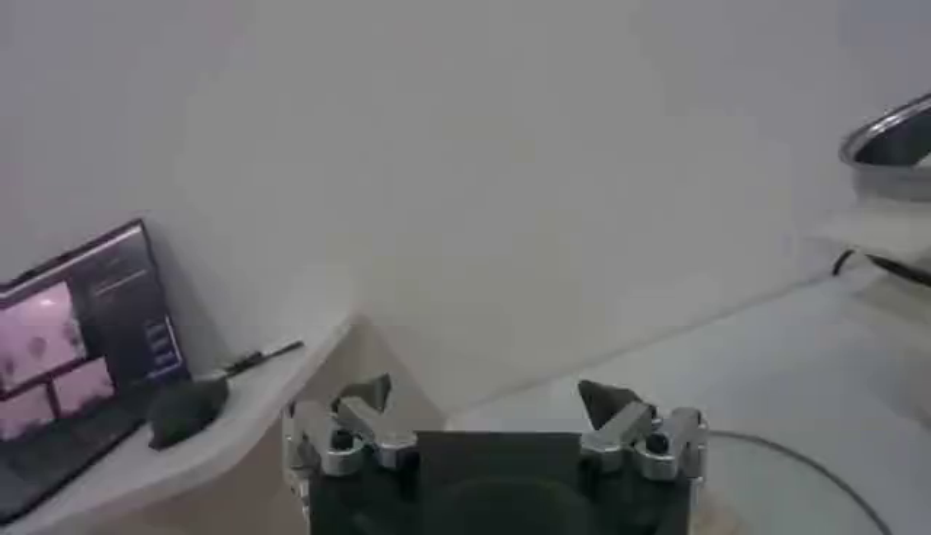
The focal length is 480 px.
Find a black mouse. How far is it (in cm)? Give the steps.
Location: (186, 412)
Edge pixels: (150, 424), (229, 392)
Size in the image = sqrt((229 - 150)**2 + (424 - 392)**2) = 85 px
Real size ~ 7.8 cm
Distance from the camera = focal length * real size / size in the image = 480 * 7.8 / 85 = 44.0 cm
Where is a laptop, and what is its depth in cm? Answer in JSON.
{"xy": [80, 340], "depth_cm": 69.9}
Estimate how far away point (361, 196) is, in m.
0.657
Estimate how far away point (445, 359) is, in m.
0.712
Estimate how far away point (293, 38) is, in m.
0.610
